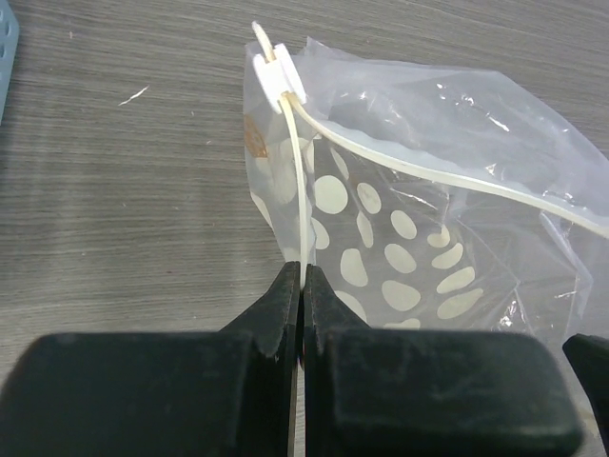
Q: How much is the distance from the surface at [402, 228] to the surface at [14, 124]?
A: Close to 11.9 inches.
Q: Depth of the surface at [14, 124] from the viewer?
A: That's 9.6 inches.
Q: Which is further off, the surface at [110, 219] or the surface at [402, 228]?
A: The surface at [402, 228] sits farther back.
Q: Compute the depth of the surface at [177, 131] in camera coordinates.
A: 11.0 inches from the camera.
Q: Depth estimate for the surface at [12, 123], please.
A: Close to 9.5 inches.
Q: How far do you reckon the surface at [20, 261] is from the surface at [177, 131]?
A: Roughly 5.3 inches.
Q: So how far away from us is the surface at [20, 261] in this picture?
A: About 9.4 inches from the camera.
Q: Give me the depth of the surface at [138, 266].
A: 10.4 inches, roughly.
